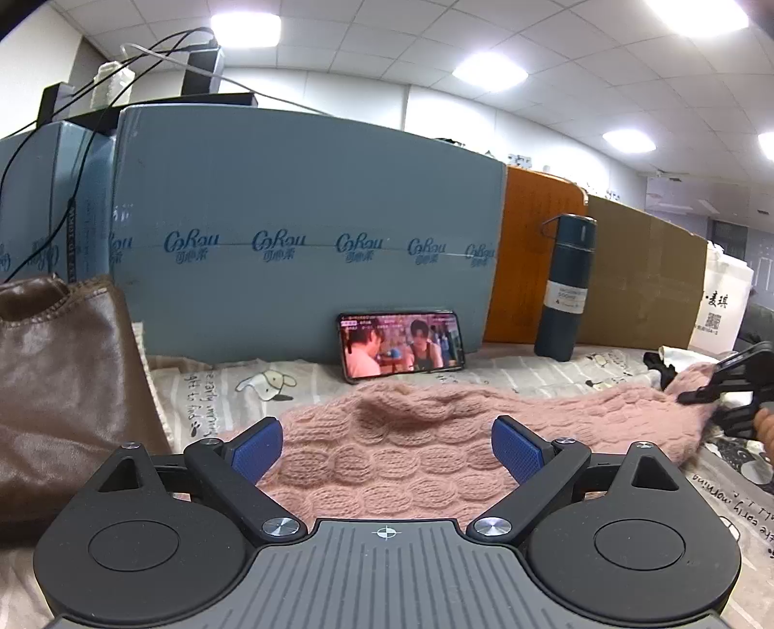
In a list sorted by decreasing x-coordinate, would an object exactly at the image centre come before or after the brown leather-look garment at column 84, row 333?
before

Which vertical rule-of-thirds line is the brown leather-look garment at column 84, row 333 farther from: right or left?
right

